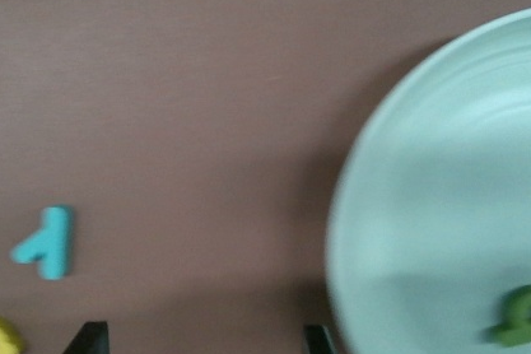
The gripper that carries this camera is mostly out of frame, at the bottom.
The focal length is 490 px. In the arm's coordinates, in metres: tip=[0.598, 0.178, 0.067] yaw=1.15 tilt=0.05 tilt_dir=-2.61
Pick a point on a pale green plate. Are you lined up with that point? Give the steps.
Pale green plate: at (493, 178)
Spot straight below the gripper: (221, 281)
Offset right in the picture ≈ 0.122 m
Offset up in the picture ≈ 0.048 m
Picture right, in the arm's axes = (cos(yaw), sin(yaw)) = (cos(1.15), sin(1.15)) = (0.408, 0.913)
Picture up, in the arm's axes = (-sin(yaw), cos(yaw)) = (-0.913, 0.408)
Move = offset right · picture right + offset up · picture up = 0.122 · (0.408, 0.913) + 0.048 · (-0.913, 0.408) = (0.006, 0.131) m
Goal = tip + move = (0.598, 0.178) + (0.006, 0.131) = (0.604, 0.309) m
Distance to move = √(0.006² + 0.131²) = 0.131 m
Lined up (within 0.02 m)? 0.131 ≥ 0.02, so no
